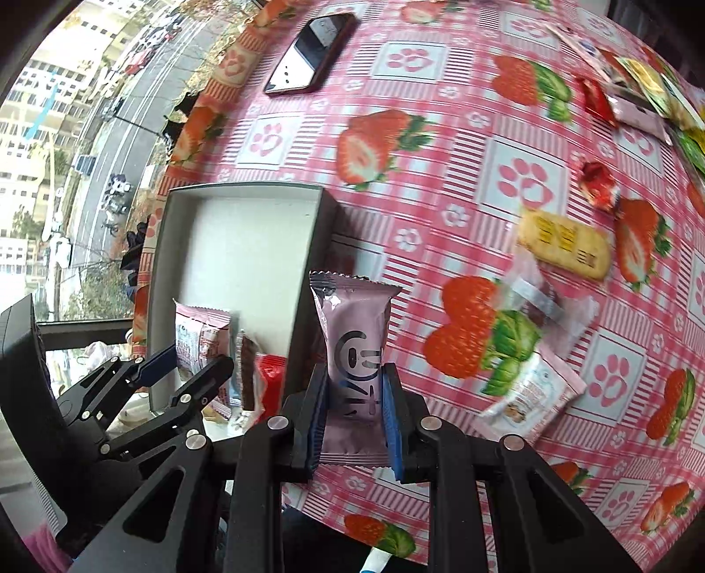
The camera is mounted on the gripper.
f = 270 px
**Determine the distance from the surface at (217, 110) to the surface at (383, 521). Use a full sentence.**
From the surface at (217, 110) to the surface at (383, 521) it is 19.8in.

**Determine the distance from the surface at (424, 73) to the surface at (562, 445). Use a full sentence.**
From the surface at (424, 73) to the surface at (562, 445) it is 13.8in.

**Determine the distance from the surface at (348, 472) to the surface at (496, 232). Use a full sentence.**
From the surface at (348, 472) to the surface at (496, 232) it is 9.2in.

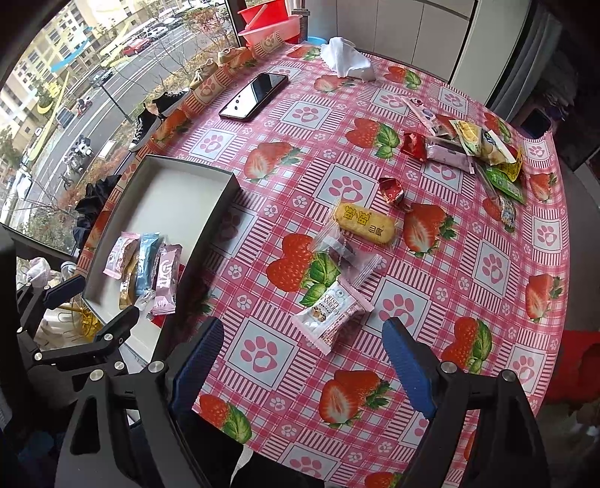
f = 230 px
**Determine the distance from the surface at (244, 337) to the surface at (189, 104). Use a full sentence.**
From the surface at (244, 337) to the surface at (189, 104) it is 17.6in.

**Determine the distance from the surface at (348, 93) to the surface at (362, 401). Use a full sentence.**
From the surface at (348, 93) to the surface at (362, 401) it is 19.9in.

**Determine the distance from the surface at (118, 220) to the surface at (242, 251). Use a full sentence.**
From the surface at (118, 220) to the surface at (242, 251) it is 9.9in.

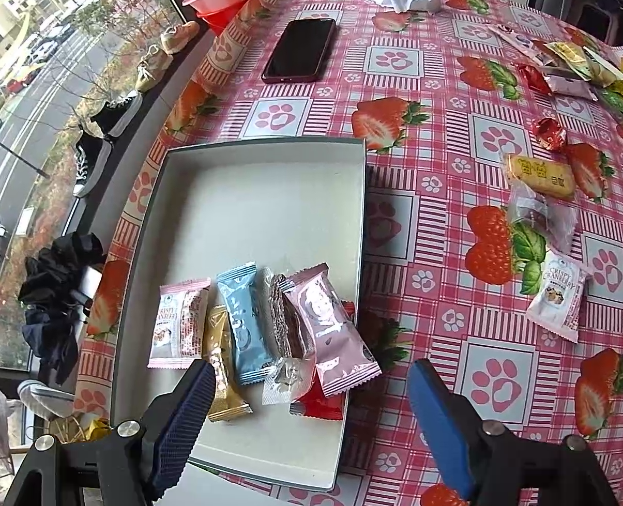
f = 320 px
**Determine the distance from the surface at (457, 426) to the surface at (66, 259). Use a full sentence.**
From the surface at (457, 426) to the surface at (66, 259) it is 40.2in.

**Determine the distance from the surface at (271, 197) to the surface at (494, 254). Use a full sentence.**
From the surface at (271, 197) to the surface at (494, 254) it is 8.2in.

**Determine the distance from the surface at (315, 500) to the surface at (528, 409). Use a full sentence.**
From the surface at (315, 500) to the surface at (528, 409) it is 7.5in.

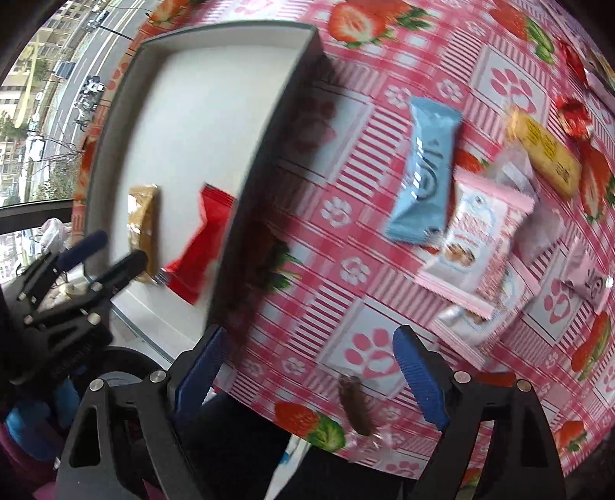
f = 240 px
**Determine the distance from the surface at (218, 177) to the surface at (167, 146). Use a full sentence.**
From the surface at (218, 177) to the surface at (167, 146) it is 2.8in.

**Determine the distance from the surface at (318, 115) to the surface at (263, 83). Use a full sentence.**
From the surface at (318, 115) to the surface at (263, 83) it is 2.2in.

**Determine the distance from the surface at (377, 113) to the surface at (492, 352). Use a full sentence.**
From the surface at (377, 113) to the surface at (492, 352) it is 7.9in.

